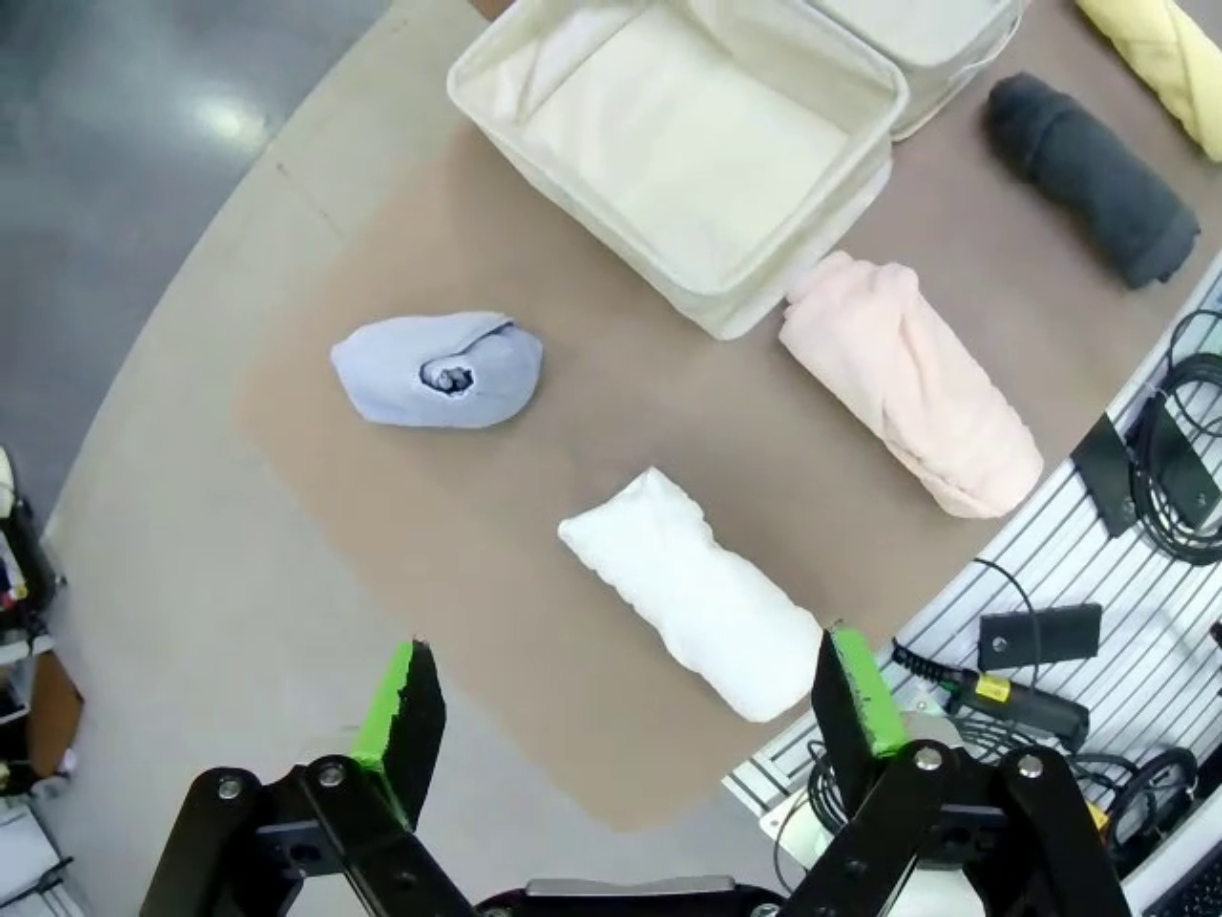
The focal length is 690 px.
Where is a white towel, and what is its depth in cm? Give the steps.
Pixel: (728, 621)
Edge pixels: (660, 633), (735, 555)
Size in pixels = sqrt((735 - 660)**2 + (633 - 555)**2) = 108 px
True size ~ 8.0 cm
Distance from the camera = focal length * true size / size in pixels = 690 * 8.0 / 108 = 51.1 cm
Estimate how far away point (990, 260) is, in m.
0.496
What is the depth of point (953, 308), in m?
0.506
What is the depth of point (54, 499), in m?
1.898
